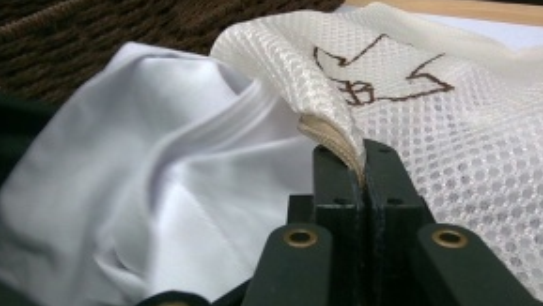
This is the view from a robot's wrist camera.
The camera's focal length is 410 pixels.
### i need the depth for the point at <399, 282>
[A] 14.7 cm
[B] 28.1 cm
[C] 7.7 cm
[C]

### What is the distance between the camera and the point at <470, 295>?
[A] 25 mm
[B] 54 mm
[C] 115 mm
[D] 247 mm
[B]

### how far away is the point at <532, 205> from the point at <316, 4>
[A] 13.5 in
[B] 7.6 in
[A]

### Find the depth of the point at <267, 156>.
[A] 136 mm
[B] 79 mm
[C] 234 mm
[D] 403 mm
[A]

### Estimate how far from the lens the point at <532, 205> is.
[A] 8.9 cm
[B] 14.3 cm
[B]

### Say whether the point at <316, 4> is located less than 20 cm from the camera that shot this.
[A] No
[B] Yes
[A]

